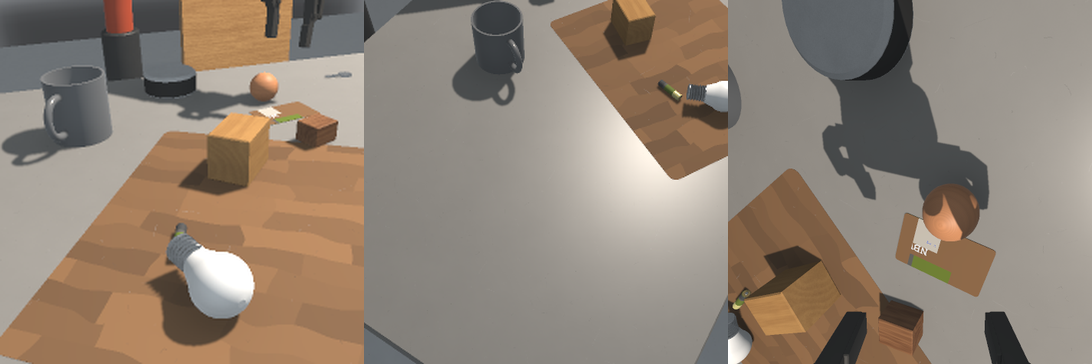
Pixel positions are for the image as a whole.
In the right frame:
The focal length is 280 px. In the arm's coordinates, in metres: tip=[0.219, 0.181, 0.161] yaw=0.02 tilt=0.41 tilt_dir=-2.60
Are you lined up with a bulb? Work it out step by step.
Bulb: pixel (737, 342)
Going straight down, the gripper lands at: (969, 238)
Offset right in the image ≈ -0.324 m
Offset up in the image ≈ -0.229 m
Image right, in the arm's axes = (cos(yaw), sin(yaw)) = (cos(0.02), sin(0.02)) = (1.000, 0.020)
Image up, in the arm's axes = (-sin(yaw), cos(yaw)) = (-0.020, 1.000)
Move = offset right × image right + offset up × image up = -0.324 × (1.000, 0.020) + (-0.229) × (-0.020, 1.000) = (-0.319, -0.235) m
Goal = tip + move = (0.219, 0.181) + (-0.319, -0.235) = (-0.100, -0.054) m
Length of the move = √((-0.319)² + (-0.235)²) = 0.396 m
Lined up (within 0.02 m)? 0.396 ≥ 0.02, so no
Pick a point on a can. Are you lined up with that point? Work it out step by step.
Can: pixel (848, 19)
Going straight down, the gripper lands at: (969, 238)
Offset right in the image ≈ -0.074 m
Offset up in the image ≈ 0.160 m
Image right, in the arm's axes = (cos(yaw), sin(yaw)) = (cos(0.02), sin(0.02)) = (1.000, 0.020)
Image up, in the arm's axes = (-sin(yaw), cos(yaw)) = (-0.020, 1.000)
Move = offset right × image right + offset up × image up = -0.074 × (1.000, 0.020) + 0.160 × (-0.020, 1.000) = (-0.077, 0.159) m
Goal = tip + move = (0.219, 0.181) + (-0.077, 0.159) = (0.142, 0.340) m
Length of the move = √((-0.077)² + 0.159²) = 0.177 m
Lined up (within 0.02 m)? 0.177 ≥ 0.02, so no
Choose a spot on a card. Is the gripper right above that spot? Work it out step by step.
Card: pixel (944, 256)
Going straight down, the gripper lands at: (969, 238)
Offset right in the image ≈ -0.021 m
Offset up in the image ≈ -0.024 m
Image right, in the arm's axes = (cos(yaw), sin(yaw)) = (cos(0.02), sin(0.02)) = (1.000, 0.020)
Image up, in the arm's axes = (-sin(yaw), cos(yaw)) = (-0.020, 1.000)
Move = offset right × image right + offset up × image up = -0.021 × (1.000, 0.020) + (-0.024) × (-0.020, 1.000) = (-0.021, -0.024) m
Goal = tip + move = (0.219, 0.181) + (-0.021, -0.024) = (0.198, 0.157) m
Length of the move = √((-0.021)² + (-0.024)²) = 0.032 m
Lined up (within 0.02 m)? 0.032 ≥ 0.02, so no
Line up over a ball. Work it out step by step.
Ball: pixel (950, 212)
Going straight down, the gripper lands at: (969, 238)
Offset right in the image ≈ -0.004 m
Offset up in the image ≈ 0.042 m
Image right, in the arm's axes = (cos(yaw), sin(yaw)) = (cos(0.02), sin(0.02)) = (1.000, 0.020)
Image up, in the arm's axes = (-sin(yaw), cos(yaw)) = (-0.020, 1.000)
Move = offset right × image right + offset up × image up = -0.004 × (1.000, 0.020) + 0.042 × (-0.020, 1.000) = (-0.005, 0.042) m
Goal = tip + move = (0.219, 0.181) + (-0.005, 0.042) = (0.214, 0.223) m
Length of the move = √((-0.005)² + 0.042²) = 0.042 m
Lined up before the move (within 0.02 m)? 0.042 ≥ 0.02, so no
